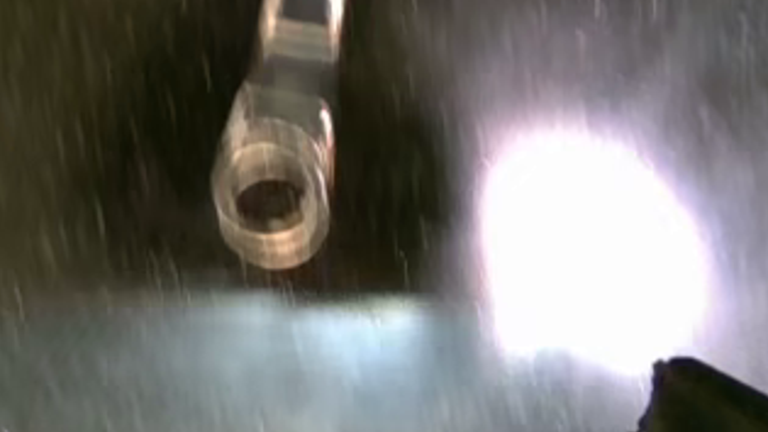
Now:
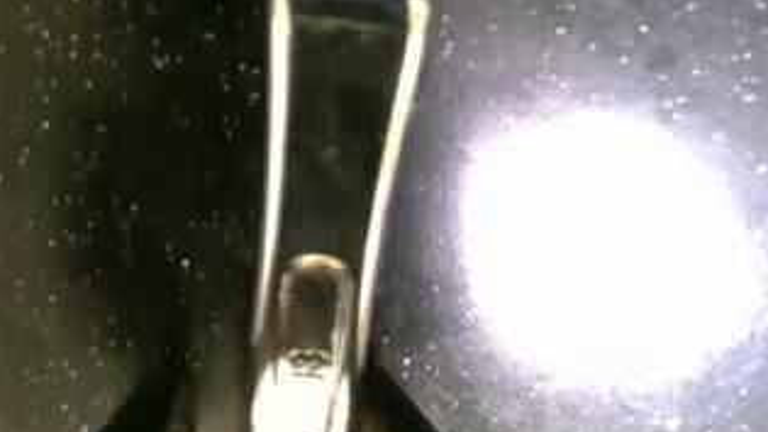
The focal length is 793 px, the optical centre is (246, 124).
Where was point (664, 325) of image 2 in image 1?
out of view
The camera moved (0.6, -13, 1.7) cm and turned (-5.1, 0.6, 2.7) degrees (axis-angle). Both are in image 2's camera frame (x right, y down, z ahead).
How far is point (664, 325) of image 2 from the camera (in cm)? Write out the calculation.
In image 1: out of view, so can't triangulate
Estimated depth ~ 9.5 cm
